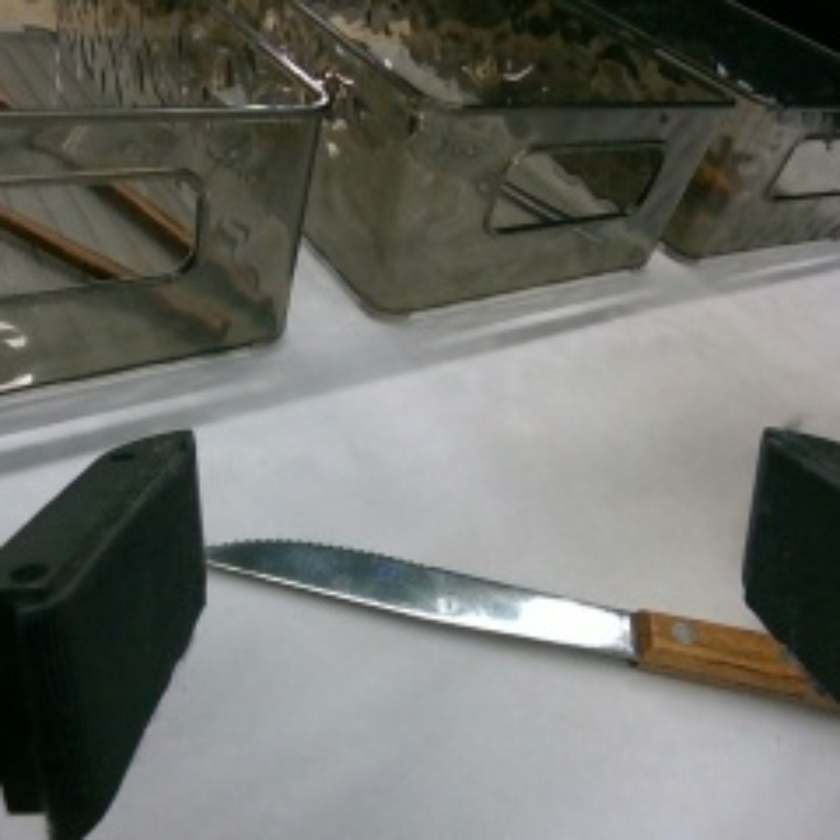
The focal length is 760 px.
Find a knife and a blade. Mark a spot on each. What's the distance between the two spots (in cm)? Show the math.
Knife: at (677, 645), depth ≈ 17.9 cm
Blade: at (369, 579), depth ≈ 17.8 cm
Offset across the image ≈ 7.5 cm
Depth offset = 17.9 - 17.8 = 0.1 cm
Distance = √(offset across the image² + depth offset²) = √(7.5² + 0.1²) = 7.5 cm
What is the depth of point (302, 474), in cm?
20.3
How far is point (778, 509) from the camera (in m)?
0.091
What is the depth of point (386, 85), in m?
0.222
